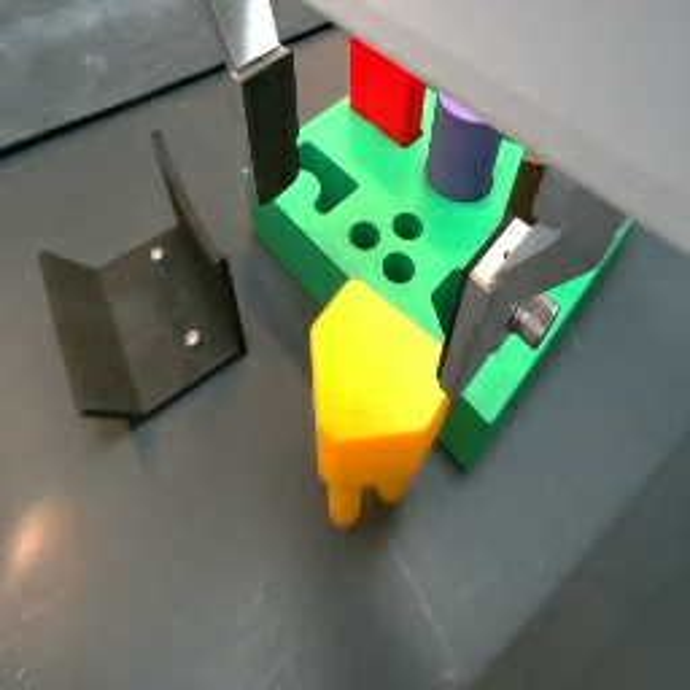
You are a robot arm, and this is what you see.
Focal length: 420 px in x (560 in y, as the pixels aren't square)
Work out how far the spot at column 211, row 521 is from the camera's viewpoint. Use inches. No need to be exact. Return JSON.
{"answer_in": 10}
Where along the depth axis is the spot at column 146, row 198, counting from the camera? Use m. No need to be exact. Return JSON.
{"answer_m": 0.38}
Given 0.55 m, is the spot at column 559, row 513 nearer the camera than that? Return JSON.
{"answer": true}
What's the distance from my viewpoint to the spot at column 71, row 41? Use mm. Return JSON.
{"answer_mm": 422}
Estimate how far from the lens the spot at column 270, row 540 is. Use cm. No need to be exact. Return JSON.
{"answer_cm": 25}
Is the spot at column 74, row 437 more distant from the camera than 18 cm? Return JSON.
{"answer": true}
